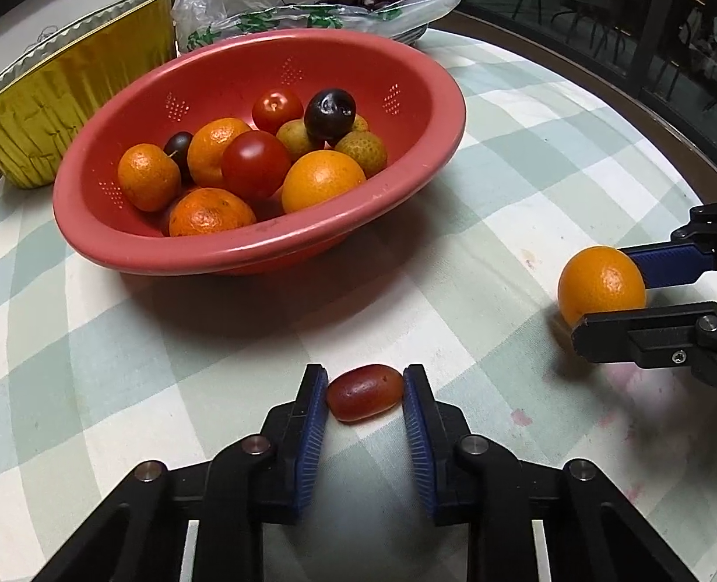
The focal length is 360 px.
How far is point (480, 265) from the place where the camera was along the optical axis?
0.159 metres

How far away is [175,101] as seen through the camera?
0.606 ft

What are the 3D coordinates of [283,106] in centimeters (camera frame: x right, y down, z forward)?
(-4.5, -10.8, 18.8)

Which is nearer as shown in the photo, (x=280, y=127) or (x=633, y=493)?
(x=633, y=493)

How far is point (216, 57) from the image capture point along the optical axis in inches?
7.30

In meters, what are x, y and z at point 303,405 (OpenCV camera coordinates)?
(-0.016, 0.033, 0.098)

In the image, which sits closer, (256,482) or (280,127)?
(256,482)

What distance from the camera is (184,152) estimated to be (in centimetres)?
16.9

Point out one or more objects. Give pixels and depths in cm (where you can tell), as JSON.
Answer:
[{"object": "gold foil tray", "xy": [61, 81]}, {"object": "red colander bowl", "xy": [433, 105], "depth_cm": 13.6}, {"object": "small dark-red oblong tomato", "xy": [365, 392], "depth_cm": 11.4}]

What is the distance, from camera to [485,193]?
0.610ft

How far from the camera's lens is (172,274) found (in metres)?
0.092

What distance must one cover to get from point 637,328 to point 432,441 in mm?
75

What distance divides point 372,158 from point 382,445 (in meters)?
0.125

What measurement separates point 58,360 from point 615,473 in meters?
0.257

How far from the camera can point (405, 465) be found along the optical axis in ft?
0.377

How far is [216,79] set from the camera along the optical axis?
0.194 meters

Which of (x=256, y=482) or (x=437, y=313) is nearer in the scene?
(x=256, y=482)

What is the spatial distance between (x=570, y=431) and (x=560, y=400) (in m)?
0.014
